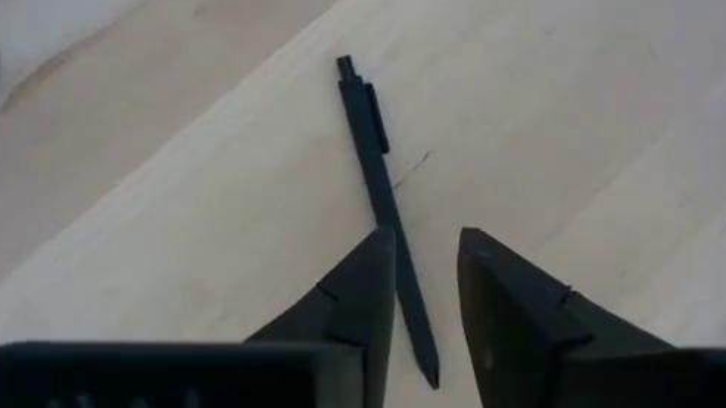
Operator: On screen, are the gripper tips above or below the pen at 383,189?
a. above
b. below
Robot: b
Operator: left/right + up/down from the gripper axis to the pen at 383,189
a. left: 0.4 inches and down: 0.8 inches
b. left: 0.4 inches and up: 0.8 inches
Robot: a
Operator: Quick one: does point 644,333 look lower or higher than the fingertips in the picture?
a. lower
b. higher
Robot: a
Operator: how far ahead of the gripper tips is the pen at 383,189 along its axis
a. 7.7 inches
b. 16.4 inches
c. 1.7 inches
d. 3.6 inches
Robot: d
